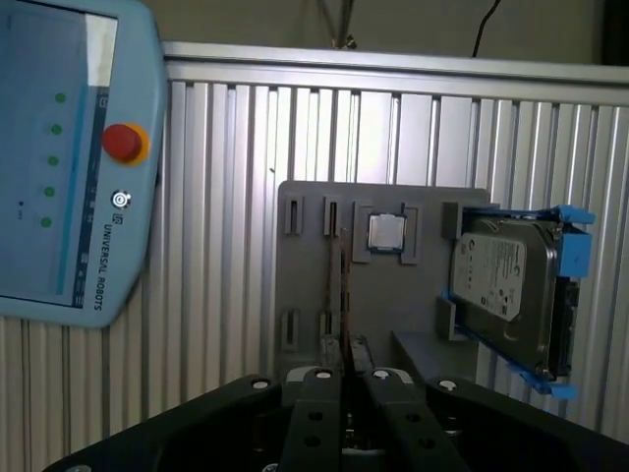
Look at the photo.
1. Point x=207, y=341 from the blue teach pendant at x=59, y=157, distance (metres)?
I get 0.218 meters.
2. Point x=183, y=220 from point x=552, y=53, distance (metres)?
I get 1.250 meters.
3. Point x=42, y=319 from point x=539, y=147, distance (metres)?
I get 0.500 meters.
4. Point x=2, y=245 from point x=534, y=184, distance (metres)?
I get 0.506 meters.
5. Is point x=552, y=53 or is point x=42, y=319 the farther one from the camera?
Point x=552, y=53 is deeper.
